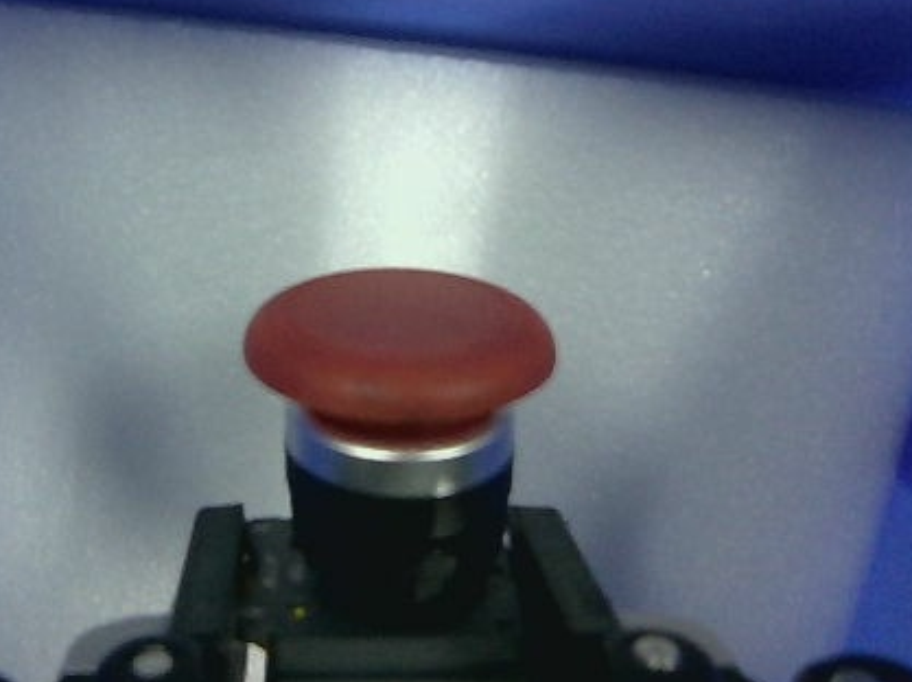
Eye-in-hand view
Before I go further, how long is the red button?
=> 41 mm.
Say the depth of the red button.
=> 129 mm.
